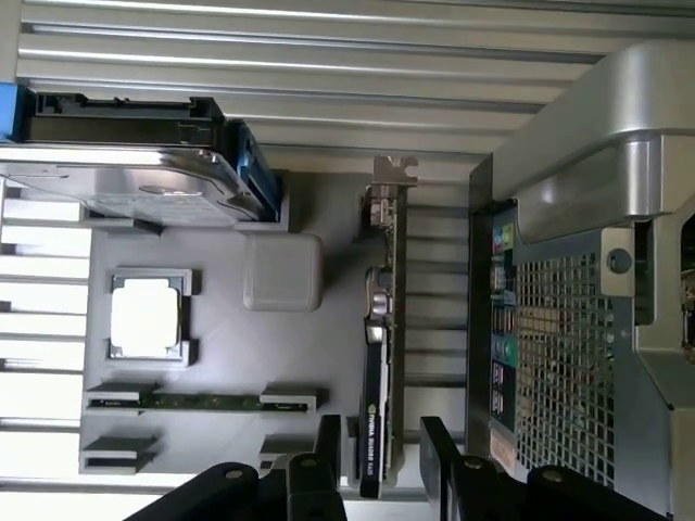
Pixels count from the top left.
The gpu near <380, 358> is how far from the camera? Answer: Around 9 inches.
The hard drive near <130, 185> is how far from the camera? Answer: Around 7 inches.
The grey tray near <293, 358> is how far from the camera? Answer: Around 12 inches.
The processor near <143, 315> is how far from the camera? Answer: Around 11 inches.
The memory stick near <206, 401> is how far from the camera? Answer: Around 11 inches.
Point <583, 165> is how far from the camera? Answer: Around 7 inches.
